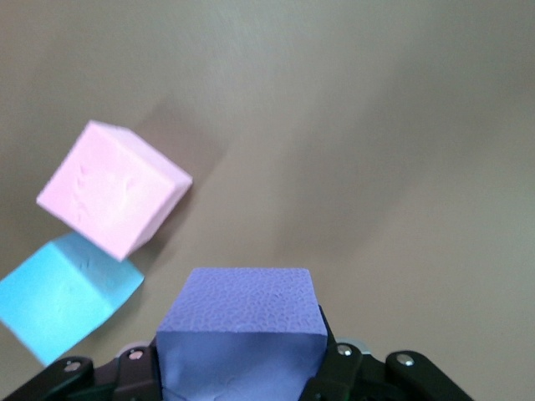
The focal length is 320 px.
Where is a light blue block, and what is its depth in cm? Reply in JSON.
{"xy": [71, 286], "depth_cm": 20.7}
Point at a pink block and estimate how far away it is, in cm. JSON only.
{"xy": [114, 188], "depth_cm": 19.9}
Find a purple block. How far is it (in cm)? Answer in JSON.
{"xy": [242, 333], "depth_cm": 11.2}
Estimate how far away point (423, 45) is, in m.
0.249
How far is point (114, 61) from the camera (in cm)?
24.1
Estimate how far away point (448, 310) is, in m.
0.282
